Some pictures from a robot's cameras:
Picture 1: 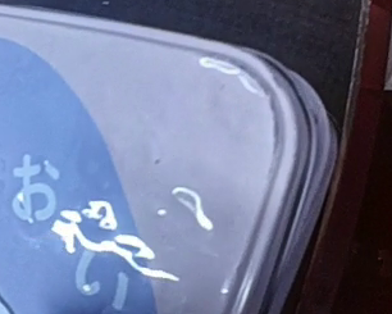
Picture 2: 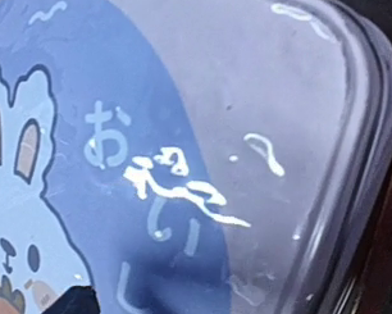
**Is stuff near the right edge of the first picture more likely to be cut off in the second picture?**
yes

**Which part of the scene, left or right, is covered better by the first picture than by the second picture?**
right

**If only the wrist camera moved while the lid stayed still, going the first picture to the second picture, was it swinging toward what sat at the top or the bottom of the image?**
the bottom

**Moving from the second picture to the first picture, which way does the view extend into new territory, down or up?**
up

